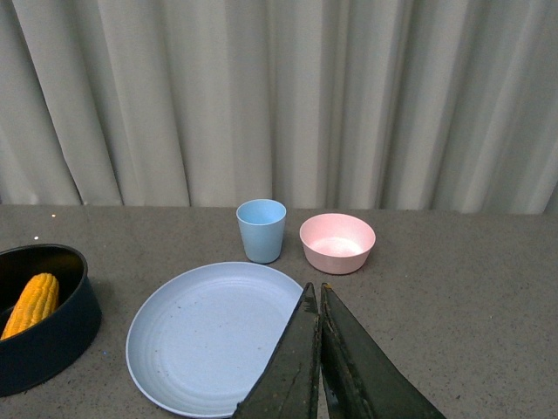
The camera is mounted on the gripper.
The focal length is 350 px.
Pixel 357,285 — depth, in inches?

It's 20 in away.

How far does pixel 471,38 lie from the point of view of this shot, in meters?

Somewhere near 0.57 m.

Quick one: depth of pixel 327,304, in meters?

Somewhere near 0.09 m.

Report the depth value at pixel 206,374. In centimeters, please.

Depth: 38 cm.

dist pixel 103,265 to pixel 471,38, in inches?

Roughly 28 in in a straight line.

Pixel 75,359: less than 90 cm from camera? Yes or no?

yes

